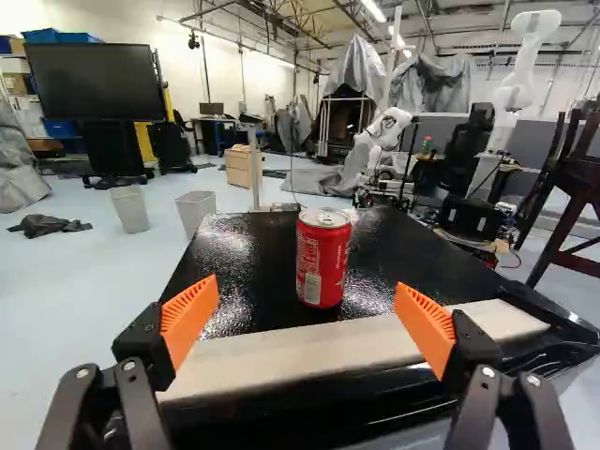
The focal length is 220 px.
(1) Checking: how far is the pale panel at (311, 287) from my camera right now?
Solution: 24.7 cm
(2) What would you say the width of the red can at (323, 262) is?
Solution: 5.3 cm
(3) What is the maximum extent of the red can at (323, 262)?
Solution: 11.2 cm
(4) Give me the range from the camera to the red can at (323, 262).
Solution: 22.8 cm
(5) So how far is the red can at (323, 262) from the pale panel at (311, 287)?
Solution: 3.7 cm
